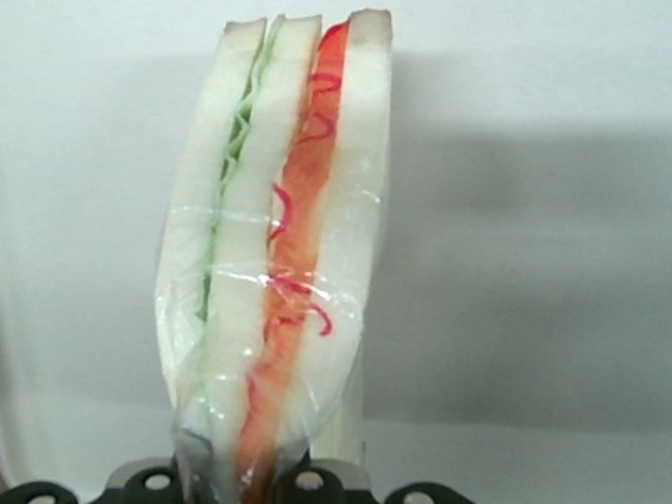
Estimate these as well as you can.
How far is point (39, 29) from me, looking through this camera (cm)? Somewhere near 24.4 centimeters.
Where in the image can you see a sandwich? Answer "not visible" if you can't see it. (280, 244)
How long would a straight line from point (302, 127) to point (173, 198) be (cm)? approx 3.6 centimeters
